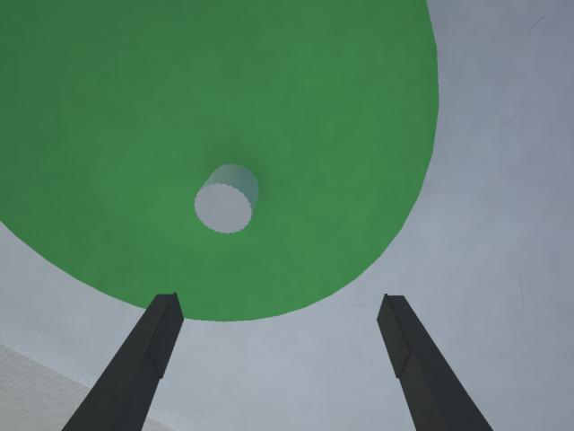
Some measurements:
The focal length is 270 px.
Camera distance of the cap at (227, 198)? Round it. Tell me briefly. Approximately 14 cm.
Need depth of the plate at (197, 107) from the camera. Round it. Tell me briefly. Estimated at 14 cm.
Work out which of the spot at (108, 280) and the spot at (86, 382) is closer to the camera. Tell me briefly. The spot at (108, 280) is nearer.
how about the spot at (211, 167), is it farther than 40 cm from the camera
Reply YES or NO. NO
The spot at (185, 136): more than 30 cm from the lens or not? Reply YES or NO. NO
What is the true 3D distance from the plate at (197, 107) to the spot at (441, 177)? Round it. Tell me briefly. ~15 cm
